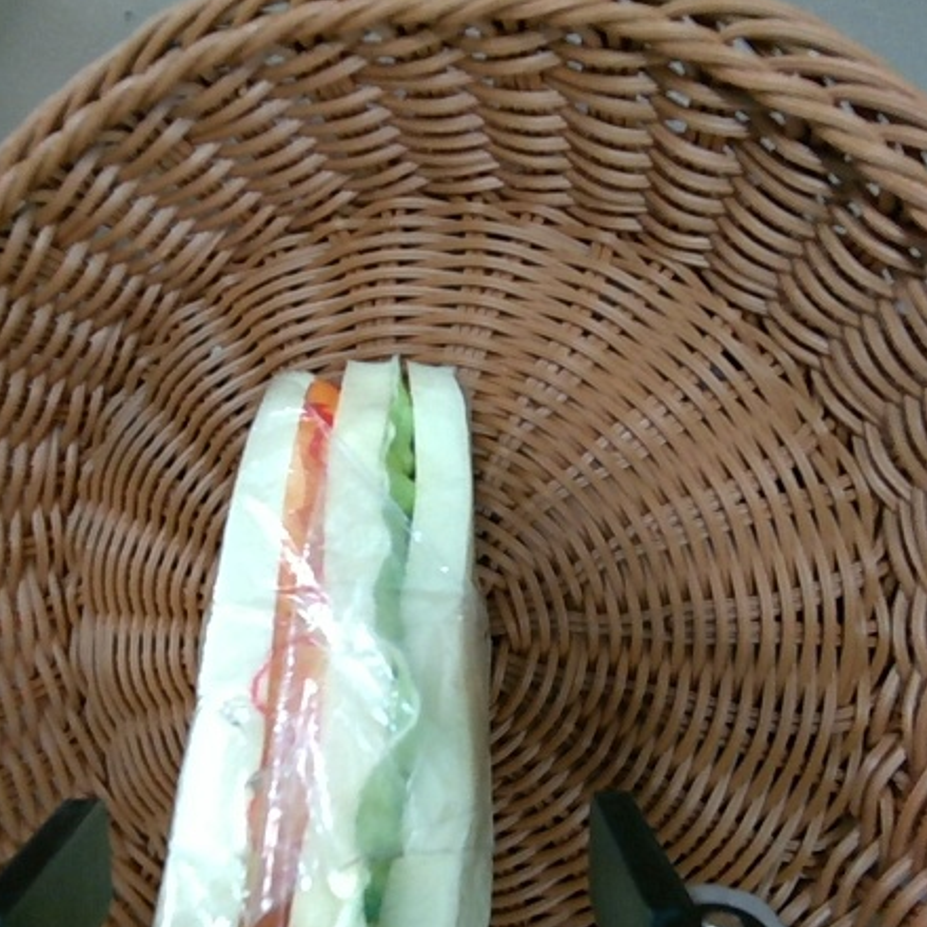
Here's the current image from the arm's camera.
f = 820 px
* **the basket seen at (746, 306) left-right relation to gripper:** right
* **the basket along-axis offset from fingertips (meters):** 0.040
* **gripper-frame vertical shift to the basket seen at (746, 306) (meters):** 0.093 up
